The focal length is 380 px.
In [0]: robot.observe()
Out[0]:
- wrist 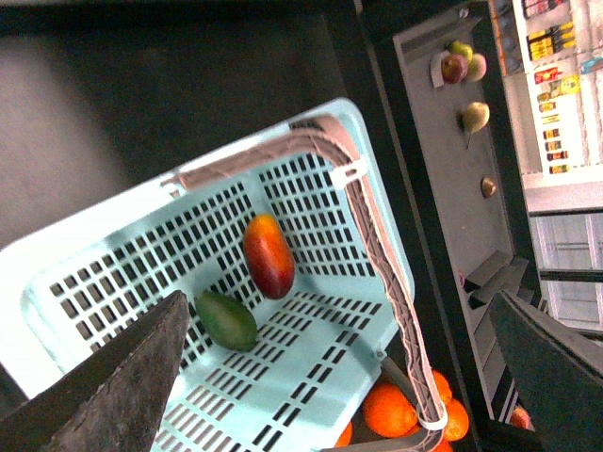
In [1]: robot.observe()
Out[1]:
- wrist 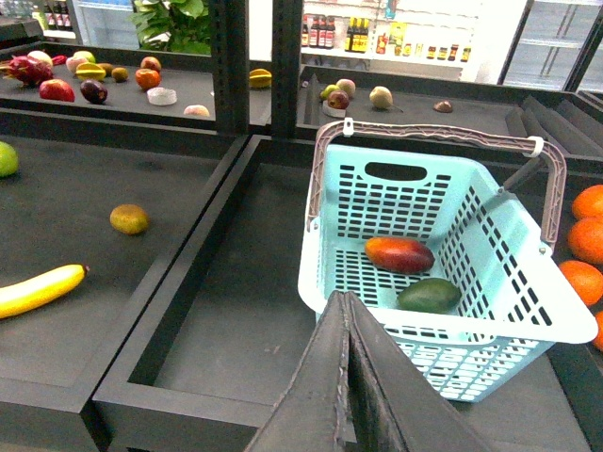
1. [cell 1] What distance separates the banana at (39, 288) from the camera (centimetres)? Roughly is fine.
55
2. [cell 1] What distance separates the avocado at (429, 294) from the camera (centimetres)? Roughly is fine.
56
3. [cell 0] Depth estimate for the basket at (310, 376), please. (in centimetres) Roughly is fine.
42
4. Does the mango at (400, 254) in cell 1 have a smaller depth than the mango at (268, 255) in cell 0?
no
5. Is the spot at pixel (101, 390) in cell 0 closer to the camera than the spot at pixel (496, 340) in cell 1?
yes
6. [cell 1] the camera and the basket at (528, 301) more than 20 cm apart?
yes
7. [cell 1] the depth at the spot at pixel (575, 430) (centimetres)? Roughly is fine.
45
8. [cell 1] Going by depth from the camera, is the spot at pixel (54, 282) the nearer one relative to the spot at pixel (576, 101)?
yes
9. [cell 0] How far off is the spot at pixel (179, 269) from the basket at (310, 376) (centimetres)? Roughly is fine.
20
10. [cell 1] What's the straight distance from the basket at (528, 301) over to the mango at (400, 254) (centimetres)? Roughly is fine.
23
